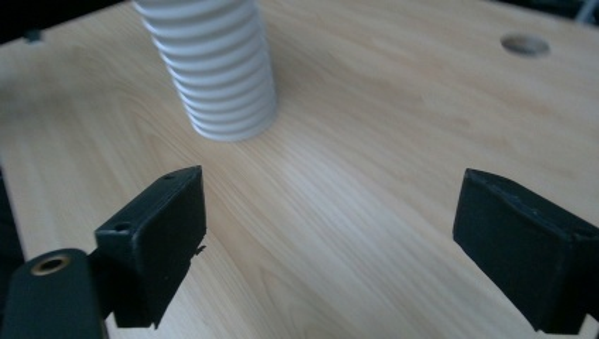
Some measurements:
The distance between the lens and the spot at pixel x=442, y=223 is 22.1 cm.
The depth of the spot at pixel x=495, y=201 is 7.3 cm.
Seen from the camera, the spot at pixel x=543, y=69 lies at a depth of 32.6 cm.
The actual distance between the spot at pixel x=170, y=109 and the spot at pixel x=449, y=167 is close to 28.3 cm.
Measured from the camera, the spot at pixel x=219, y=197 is 25.2 cm away.
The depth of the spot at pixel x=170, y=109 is 33.2 cm.
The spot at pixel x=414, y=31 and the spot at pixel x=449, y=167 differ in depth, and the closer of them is the spot at pixel x=449, y=167.
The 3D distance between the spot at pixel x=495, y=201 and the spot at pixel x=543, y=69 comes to 35.1 cm.
